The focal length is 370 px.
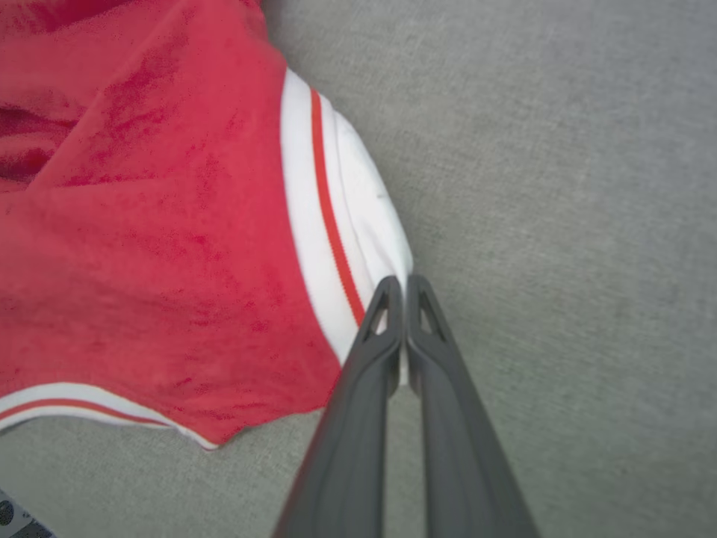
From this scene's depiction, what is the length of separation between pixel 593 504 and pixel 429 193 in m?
0.129

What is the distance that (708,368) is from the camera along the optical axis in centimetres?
11.4

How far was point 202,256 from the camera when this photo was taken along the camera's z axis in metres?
0.149

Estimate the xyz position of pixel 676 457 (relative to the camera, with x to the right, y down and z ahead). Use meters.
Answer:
(0.110, 0.066, 0.112)

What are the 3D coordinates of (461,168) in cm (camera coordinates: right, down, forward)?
(4.3, -4.2, 14.9)

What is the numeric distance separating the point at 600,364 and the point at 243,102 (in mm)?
171

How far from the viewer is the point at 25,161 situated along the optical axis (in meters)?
0.189

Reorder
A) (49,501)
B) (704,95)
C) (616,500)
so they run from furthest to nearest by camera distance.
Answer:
(49,501) → (704,95) → (616,500)

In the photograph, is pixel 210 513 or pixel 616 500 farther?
pixel 210 513

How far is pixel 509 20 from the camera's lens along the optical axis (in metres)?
0.164

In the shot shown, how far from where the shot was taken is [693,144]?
0.131m

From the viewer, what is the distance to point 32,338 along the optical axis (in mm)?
171

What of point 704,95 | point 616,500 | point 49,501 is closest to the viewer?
point 616,500

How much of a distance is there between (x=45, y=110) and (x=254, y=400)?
181mm

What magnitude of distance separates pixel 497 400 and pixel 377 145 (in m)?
0.116

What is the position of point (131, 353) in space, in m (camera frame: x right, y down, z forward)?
(-0.095, 0.036, 0.162)

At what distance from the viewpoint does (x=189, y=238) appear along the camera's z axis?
0.494 feet

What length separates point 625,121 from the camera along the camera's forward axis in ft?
0.456

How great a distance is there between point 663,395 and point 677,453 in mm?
20

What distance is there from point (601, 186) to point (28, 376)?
0.868ft

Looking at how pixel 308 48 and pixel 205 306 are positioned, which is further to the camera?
pixel 308 48

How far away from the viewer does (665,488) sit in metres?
0.111

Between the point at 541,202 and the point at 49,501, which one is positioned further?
the point at 49,501
